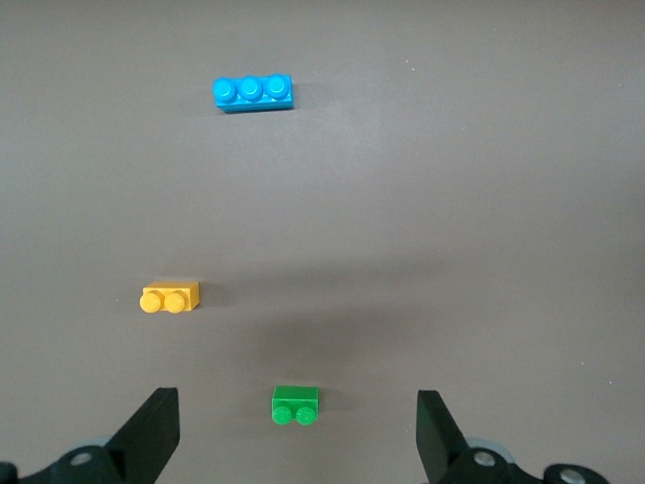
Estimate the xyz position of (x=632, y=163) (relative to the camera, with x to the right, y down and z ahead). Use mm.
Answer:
(425, -107, 548)

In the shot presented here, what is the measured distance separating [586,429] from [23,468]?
0.857 meters

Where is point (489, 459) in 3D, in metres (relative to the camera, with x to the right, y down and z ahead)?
(0.043, 0.056, 0.103)

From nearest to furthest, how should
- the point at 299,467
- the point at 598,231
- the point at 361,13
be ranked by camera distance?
the point at 361,13, the point at 598,231, the point at 299,467

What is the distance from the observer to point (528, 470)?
61.5 cm

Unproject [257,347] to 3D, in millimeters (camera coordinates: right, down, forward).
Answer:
(-94, 153, 584)

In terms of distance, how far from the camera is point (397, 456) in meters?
0.610

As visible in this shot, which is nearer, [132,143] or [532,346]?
[132,143]

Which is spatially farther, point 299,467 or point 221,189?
point 299,467

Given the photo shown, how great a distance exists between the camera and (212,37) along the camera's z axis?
1.715 ft

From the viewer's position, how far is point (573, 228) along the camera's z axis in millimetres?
561

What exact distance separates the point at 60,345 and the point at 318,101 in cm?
50.4

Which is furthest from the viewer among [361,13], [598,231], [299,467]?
[299,467]

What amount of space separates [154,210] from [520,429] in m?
0.625

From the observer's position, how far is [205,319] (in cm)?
57.8

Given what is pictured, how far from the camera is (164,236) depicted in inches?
22.06

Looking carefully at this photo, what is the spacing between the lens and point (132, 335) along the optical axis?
581mm

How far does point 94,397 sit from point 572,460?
0.730m

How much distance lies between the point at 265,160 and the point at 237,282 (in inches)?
6.84

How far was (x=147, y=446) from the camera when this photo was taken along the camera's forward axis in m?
0.131

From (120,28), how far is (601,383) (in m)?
0.835

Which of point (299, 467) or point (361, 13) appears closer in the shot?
point (361, 13)

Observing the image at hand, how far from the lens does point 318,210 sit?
1.824ft
